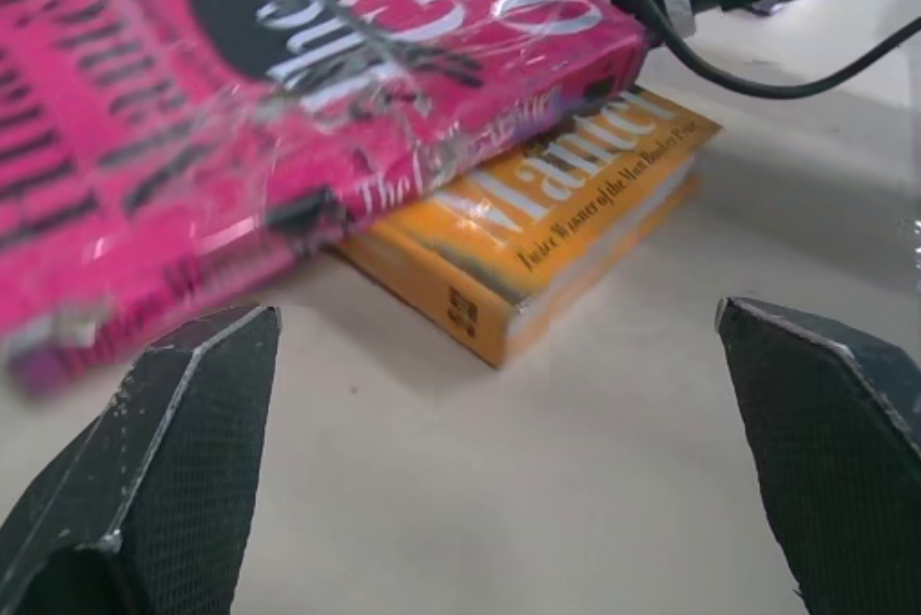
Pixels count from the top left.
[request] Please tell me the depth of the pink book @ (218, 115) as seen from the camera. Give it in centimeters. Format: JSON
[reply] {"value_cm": 21.7}
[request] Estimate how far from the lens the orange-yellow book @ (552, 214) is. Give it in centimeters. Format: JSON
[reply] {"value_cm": 23.5}
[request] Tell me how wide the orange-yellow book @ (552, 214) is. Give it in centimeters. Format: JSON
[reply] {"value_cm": 5.4}
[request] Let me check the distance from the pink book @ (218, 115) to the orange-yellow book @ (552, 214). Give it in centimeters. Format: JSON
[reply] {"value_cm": 10.9}
